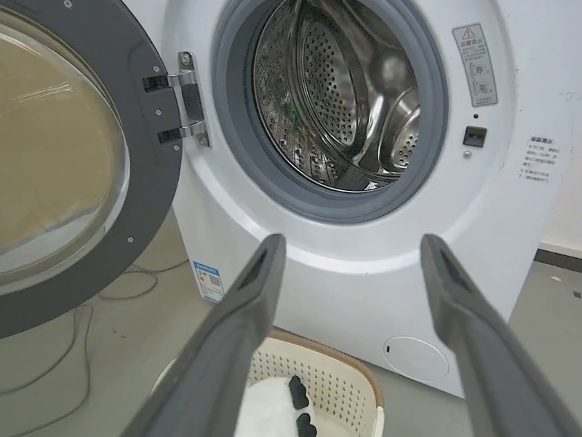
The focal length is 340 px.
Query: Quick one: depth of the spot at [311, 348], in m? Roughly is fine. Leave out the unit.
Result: 0.53
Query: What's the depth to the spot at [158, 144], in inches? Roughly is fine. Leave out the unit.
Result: 20
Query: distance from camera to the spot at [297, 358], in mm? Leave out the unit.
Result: 552
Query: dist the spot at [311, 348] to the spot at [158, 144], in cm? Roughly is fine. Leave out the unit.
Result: 38
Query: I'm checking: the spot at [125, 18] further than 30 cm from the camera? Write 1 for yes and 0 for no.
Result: 1
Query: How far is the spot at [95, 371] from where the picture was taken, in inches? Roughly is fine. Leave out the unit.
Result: 29
